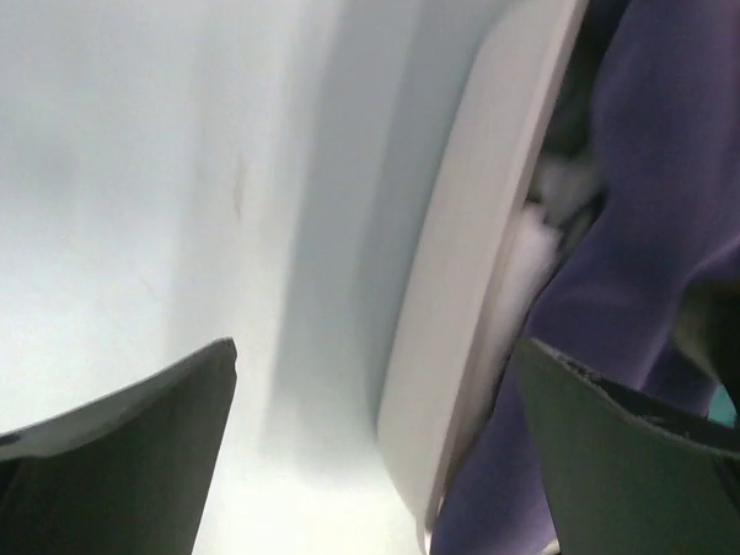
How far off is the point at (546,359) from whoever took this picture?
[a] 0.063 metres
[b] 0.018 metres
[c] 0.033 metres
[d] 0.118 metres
d
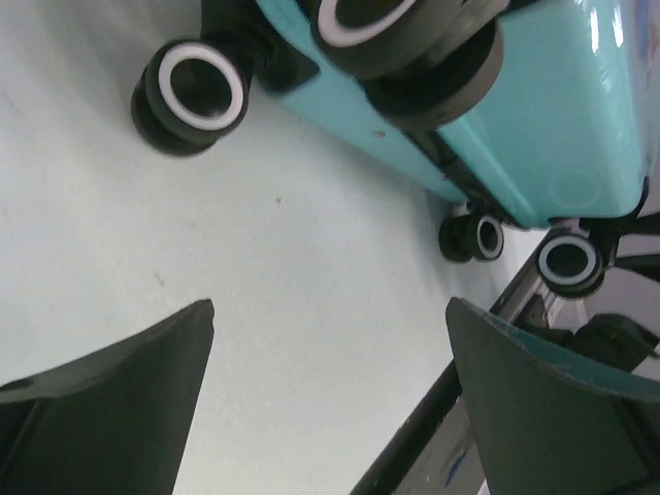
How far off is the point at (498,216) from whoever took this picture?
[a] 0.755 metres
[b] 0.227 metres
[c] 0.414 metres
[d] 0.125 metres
c
